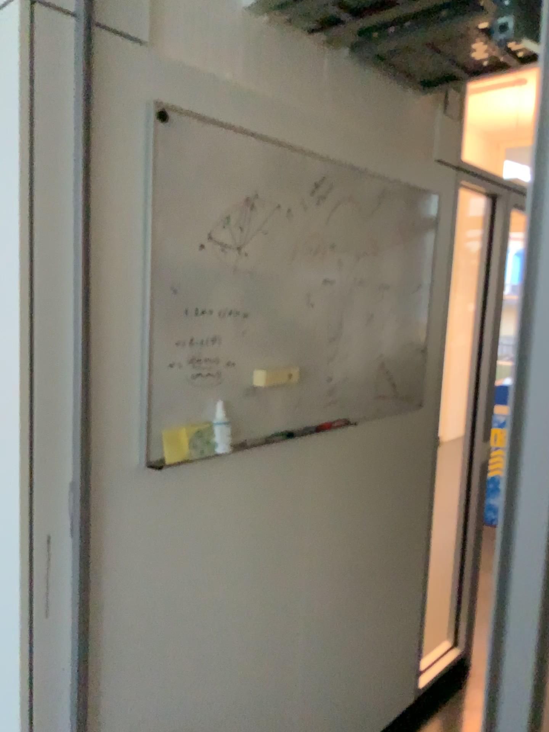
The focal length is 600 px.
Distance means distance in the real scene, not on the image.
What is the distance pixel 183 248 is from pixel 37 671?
0.90 m

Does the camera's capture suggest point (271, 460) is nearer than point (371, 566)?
Yes

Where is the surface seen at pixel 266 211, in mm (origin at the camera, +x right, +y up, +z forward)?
(-18, 359, 1468)

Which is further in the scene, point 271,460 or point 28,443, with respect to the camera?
point 271,460

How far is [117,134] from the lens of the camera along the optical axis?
46.1 inches

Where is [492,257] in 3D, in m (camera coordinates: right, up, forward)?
(0.94, 0.43, 2.57)

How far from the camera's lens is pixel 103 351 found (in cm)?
119

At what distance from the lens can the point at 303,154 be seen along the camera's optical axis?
1.55 metres

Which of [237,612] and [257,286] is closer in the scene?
[257,286]

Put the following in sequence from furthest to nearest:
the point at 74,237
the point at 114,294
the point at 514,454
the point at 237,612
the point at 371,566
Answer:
the point at 371,566 → the point at 237,612 → the point at 114,294 → the point at 74,237 → the point at 514,454

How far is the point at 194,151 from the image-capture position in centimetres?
129

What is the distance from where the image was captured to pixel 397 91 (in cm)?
190

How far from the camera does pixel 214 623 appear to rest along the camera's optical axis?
59.9 inches

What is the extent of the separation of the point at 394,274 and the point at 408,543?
1043 mm

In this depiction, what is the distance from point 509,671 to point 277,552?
1.22 metres

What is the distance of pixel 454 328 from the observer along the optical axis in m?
3.43

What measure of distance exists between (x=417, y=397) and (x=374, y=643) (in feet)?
2.93

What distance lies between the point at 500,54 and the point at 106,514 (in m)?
1.51

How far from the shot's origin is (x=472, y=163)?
257 centimetres

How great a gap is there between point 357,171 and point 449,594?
1.97m

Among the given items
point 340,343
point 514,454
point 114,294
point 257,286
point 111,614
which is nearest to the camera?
point 514,454

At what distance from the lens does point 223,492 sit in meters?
1.49

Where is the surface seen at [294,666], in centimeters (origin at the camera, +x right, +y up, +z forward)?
(6, -93, 180)
